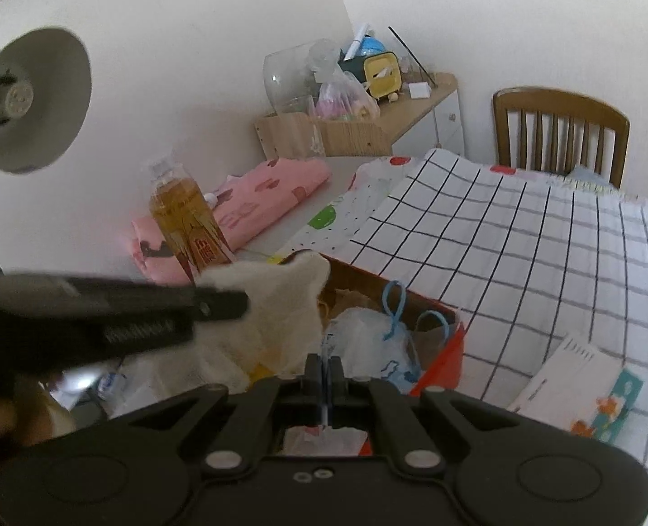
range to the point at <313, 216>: 518mm
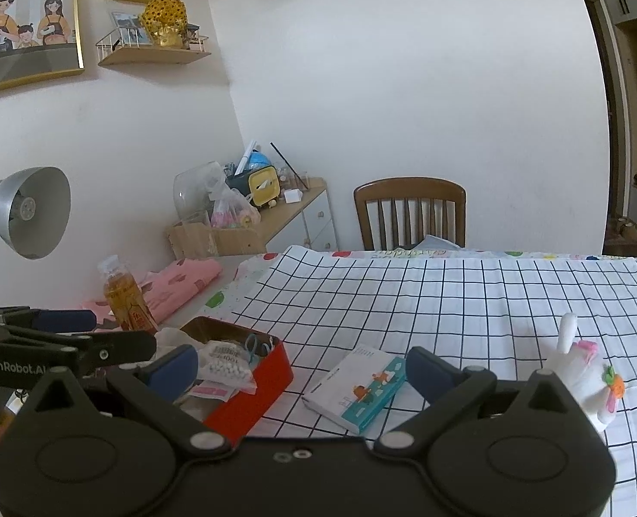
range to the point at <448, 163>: 1185mm
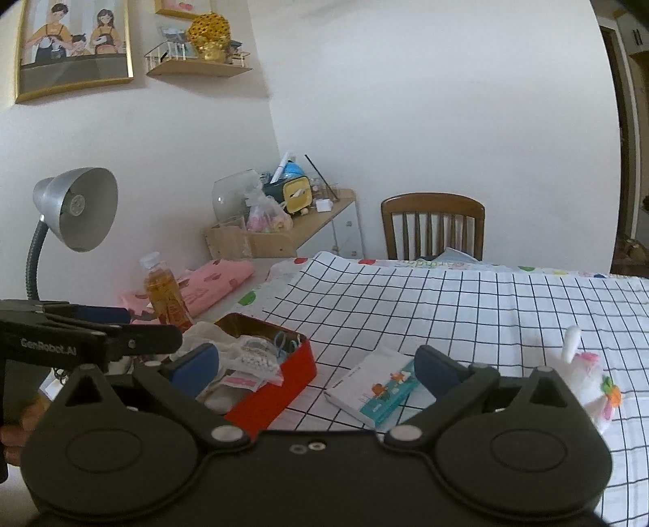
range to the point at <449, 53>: 897mm
